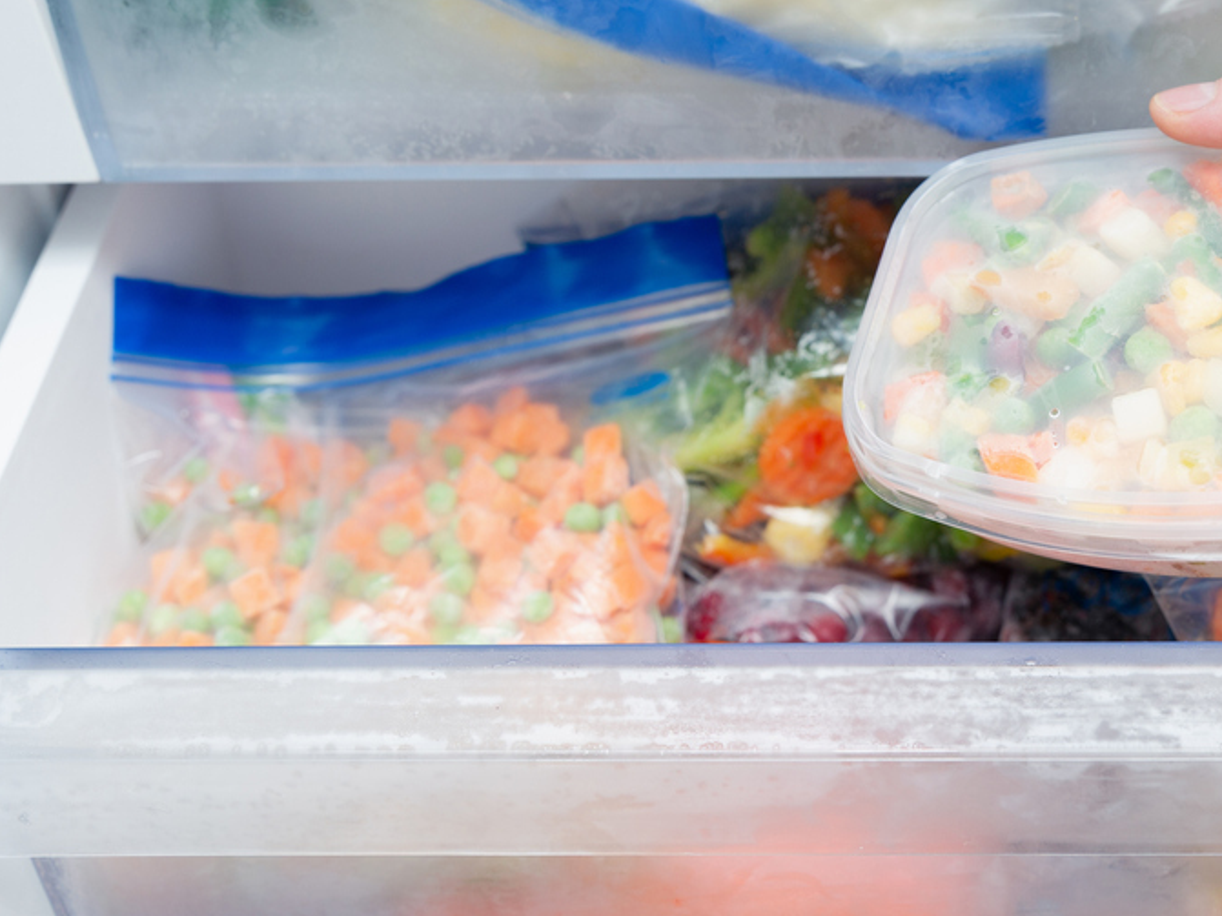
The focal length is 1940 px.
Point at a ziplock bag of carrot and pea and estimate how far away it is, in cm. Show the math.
Position in the image: (417, 450)
Opposite edges: (139, 501), (669, 405)
Apparent size = √((669 - 139)² + (501 - 405)²) = 539 px
True size ≈ 15.5 cm
Distance from the camera = focal length × true size / apparent size = 1940 × 15.5 / 539 = 55.8 cm
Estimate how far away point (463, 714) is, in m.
0.402
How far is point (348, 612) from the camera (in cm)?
53.1
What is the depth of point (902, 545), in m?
0.552
